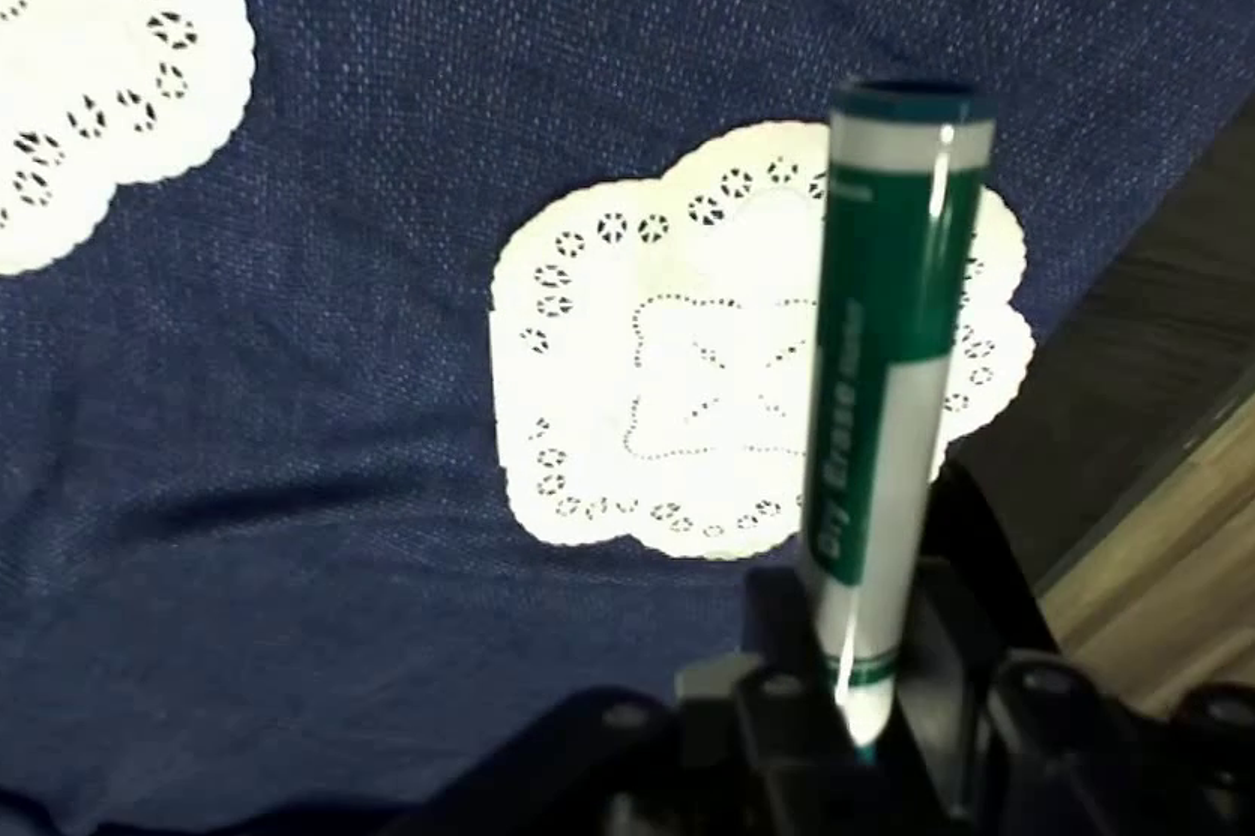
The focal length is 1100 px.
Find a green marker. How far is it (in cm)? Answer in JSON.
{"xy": [896, 318], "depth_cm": 13.5}
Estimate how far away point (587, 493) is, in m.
0.536
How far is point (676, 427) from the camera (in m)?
0.504
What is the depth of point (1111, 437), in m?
1.937
